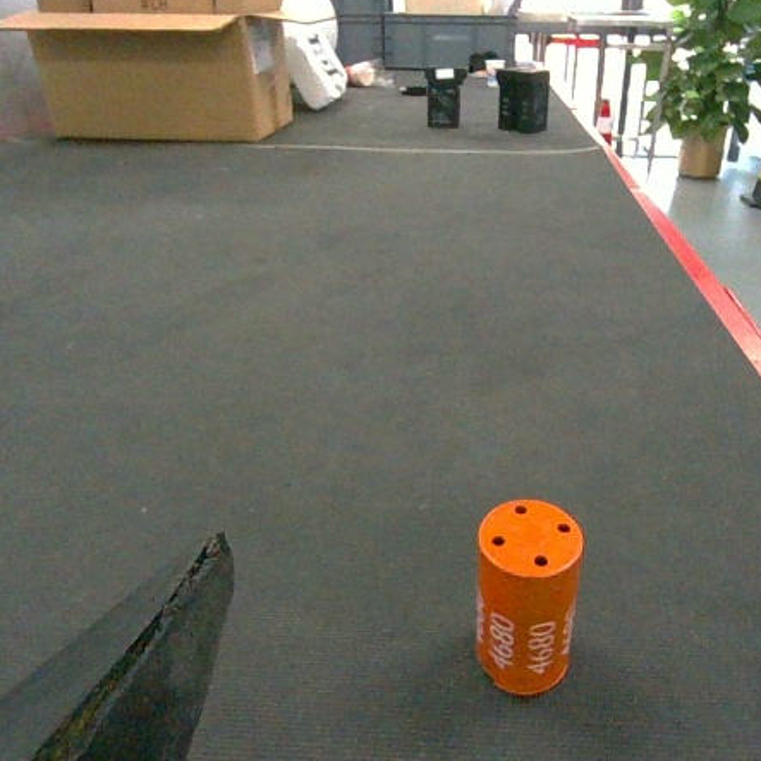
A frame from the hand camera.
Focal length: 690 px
The estimated width of the orange cap is 4.0 cm.
The physical length of the orange cap comes to roughly 8.6 cm.
The orange cap is at a depth of 28.5 cm.
